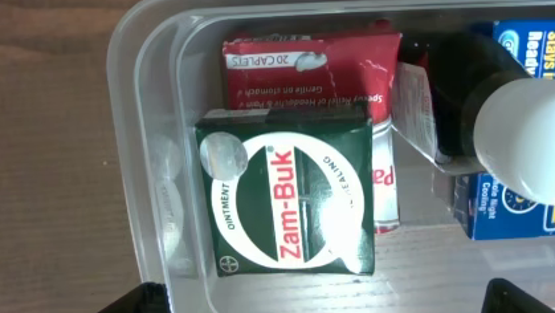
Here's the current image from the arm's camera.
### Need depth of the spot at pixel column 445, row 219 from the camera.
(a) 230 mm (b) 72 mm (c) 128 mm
a

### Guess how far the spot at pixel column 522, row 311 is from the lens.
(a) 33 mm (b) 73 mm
b

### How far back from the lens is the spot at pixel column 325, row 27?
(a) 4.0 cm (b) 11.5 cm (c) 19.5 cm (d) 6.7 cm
c

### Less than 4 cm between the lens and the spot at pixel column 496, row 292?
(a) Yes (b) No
b

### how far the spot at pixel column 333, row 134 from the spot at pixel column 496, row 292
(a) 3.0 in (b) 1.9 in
a

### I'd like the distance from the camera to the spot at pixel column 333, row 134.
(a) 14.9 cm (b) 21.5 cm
a

